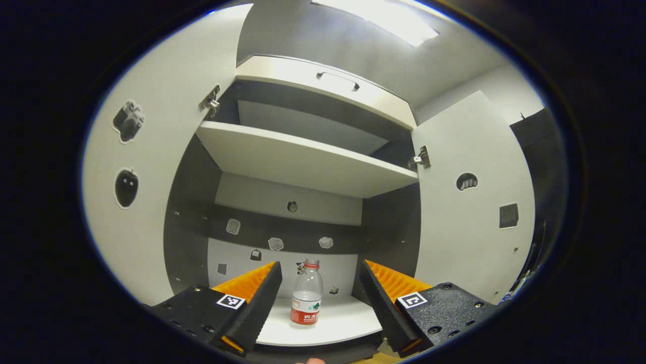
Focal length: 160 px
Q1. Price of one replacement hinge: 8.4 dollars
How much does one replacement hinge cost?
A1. 8.4 dollars

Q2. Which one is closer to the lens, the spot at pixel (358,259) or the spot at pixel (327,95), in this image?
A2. The spot at pixel (327,95)

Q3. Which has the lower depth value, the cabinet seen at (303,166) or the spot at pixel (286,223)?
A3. The cabinet seen at (303,166)

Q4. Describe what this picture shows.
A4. A fisheye view shows a gripper with orange and black fingers reaching toward a bottle inside an open cabinet with stickers on its doors and back.

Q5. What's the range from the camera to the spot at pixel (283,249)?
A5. 43.5 centimeters

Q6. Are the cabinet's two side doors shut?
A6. No, both side doors are open.

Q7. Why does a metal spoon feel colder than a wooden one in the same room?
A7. Metal conducts heat away from your hand faster than wood does.

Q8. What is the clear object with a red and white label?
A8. It is a plastic bottle.

